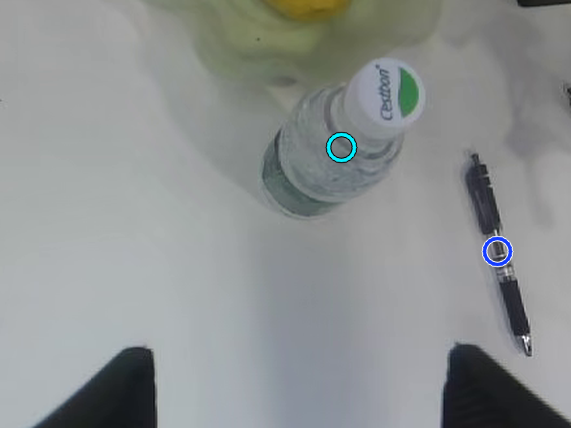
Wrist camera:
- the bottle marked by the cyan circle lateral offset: right by 2.0 cm
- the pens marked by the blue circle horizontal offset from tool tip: right by 14.3 cm
